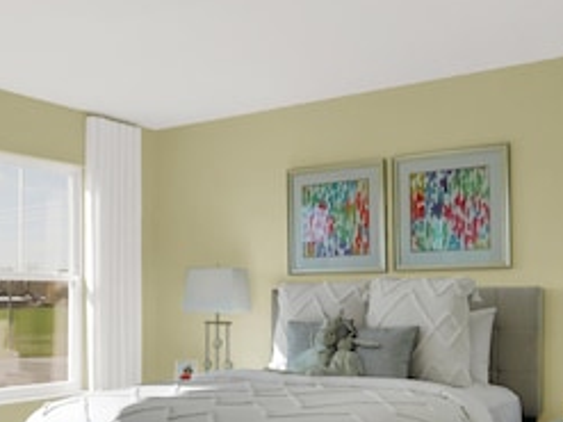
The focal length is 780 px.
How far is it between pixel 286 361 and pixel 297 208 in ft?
3.90

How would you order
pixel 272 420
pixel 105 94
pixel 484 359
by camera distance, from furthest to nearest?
pixel 105 94 → pixel 484 359 → pixel 272 420

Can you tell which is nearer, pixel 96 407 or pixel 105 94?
pixel 96 407

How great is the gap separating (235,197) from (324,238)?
2.60 feet

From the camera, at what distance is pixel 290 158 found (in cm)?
529

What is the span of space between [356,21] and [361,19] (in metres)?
0.04

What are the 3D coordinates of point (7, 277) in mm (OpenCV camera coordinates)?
(-1732, 418, 4795)

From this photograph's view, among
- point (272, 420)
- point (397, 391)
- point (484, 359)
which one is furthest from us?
point (484, 359)

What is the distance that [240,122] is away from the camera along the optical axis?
18.2 ft

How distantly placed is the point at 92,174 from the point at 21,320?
110 cm

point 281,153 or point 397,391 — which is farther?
point 281,153

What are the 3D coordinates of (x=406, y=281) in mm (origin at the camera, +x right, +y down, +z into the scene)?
(672, 393, 4300)

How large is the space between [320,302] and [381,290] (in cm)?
40

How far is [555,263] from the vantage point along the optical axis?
4.31 m

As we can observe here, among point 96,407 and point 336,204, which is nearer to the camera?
point 96,407

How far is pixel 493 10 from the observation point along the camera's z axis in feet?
12.1

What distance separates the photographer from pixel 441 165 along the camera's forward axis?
4.68 m

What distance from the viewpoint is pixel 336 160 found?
509 cm

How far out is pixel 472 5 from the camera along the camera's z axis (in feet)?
11.9

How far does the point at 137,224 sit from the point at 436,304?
2.40 meters

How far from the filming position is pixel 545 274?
170 inches

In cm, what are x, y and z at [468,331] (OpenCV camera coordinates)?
(95, 63, 406)

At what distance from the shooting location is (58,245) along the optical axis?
17.0 ft
